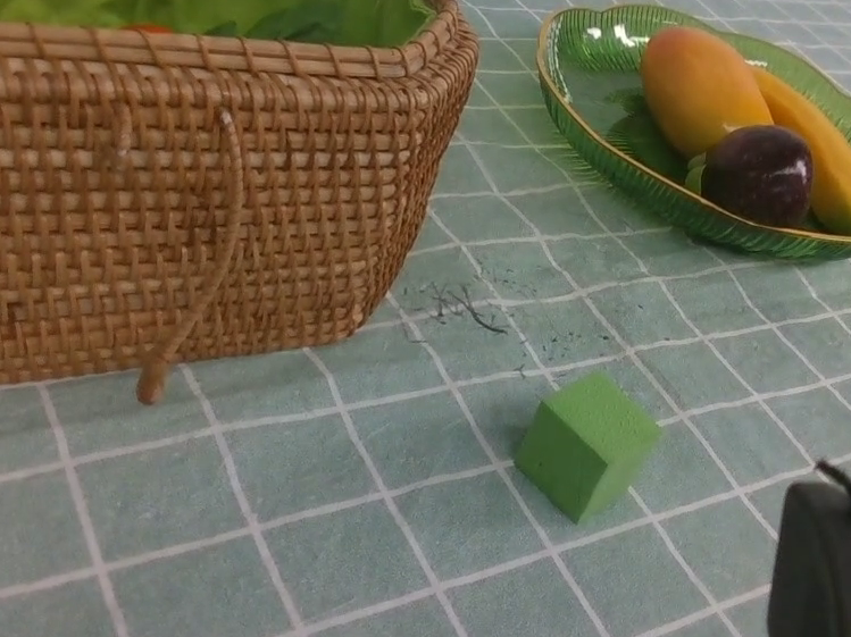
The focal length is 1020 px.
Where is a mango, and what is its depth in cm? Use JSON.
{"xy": [698, 83], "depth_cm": 57.7}
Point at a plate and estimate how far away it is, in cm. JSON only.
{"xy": [592, 41], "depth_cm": 65.3}
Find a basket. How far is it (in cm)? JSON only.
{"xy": [51, 200], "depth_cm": 29.6}
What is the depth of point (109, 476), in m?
0.337
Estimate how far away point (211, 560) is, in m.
0.327
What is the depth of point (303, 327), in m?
0.381
